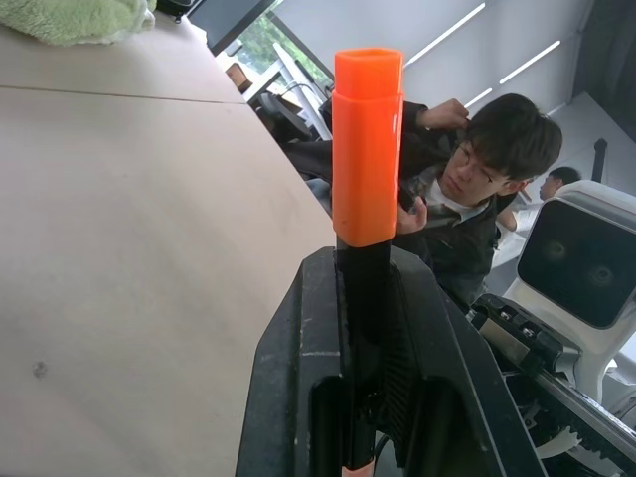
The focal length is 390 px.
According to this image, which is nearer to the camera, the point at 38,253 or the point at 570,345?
the point at 570,345

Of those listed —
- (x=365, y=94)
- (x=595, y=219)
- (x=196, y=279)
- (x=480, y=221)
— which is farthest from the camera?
(x=480, y=221)

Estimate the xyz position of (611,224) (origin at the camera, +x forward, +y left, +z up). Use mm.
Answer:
(141, -107, 6)

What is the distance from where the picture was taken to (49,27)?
0.30 meters

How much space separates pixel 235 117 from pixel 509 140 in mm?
623

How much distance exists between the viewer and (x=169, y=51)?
533mm

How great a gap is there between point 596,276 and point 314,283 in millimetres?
125

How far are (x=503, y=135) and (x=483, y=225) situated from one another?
231mm

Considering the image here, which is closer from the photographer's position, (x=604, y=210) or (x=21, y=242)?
(x=604, y=210)

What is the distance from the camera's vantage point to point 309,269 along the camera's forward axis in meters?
0.08

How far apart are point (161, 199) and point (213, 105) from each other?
0.930ft

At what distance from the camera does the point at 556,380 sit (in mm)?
141

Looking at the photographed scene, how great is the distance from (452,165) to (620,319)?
87.4 cm

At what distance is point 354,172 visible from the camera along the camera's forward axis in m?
0.07

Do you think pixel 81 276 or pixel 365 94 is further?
pixel 81 276

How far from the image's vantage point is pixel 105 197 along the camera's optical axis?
0.893 feet

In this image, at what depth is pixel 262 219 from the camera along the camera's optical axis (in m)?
0.46

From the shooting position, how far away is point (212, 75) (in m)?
0.64

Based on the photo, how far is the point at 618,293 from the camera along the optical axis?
0.14 metres

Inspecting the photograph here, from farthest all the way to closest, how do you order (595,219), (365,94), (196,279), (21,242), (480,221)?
(480,221) → (196,279) → (21,242) → (595,219) → (365,94)

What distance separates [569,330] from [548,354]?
1.7 cm

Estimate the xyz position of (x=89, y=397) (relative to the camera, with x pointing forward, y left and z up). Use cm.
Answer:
(18.5, 10.9, -7.5)

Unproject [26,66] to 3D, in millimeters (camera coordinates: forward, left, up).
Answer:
(287, 216, 129)
